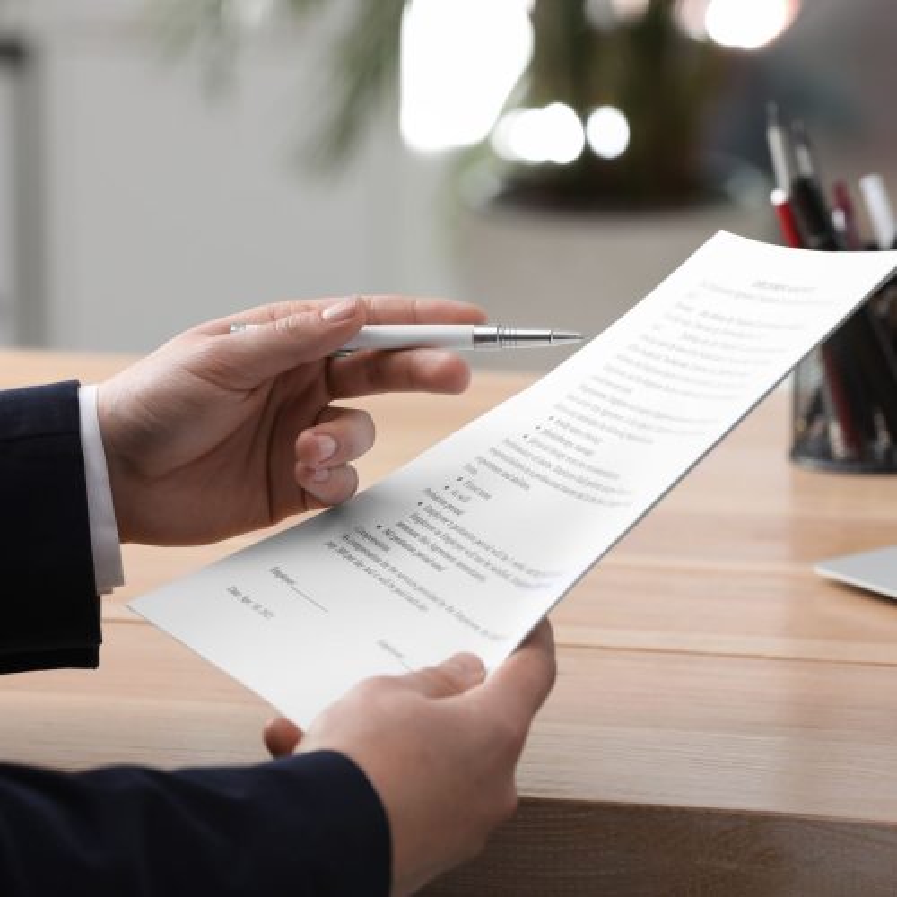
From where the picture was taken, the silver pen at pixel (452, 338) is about 97.9 centimetres away.
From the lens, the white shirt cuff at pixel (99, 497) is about 97.9 centimetres away.
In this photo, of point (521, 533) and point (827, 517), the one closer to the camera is point (521, 533).
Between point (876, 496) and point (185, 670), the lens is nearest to point (185, 670).
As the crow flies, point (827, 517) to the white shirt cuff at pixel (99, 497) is 34.8 centimetres.
